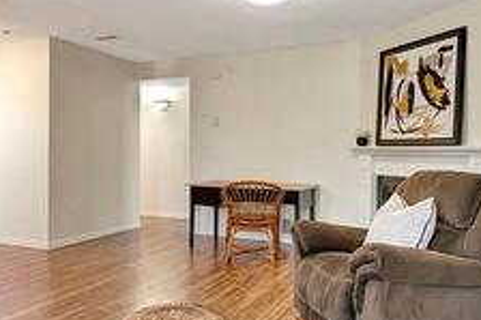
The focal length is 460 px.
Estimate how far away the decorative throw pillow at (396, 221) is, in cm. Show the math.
Opposite edges: (368, 227), (436, 227)
Actual span: about 35.8 cm
Span in pixels = 436 - 368 = 68 px
Distance from the camera = focal length * actual span / span in pixels = 460 * 35.8 / 68 = 242.2 cm
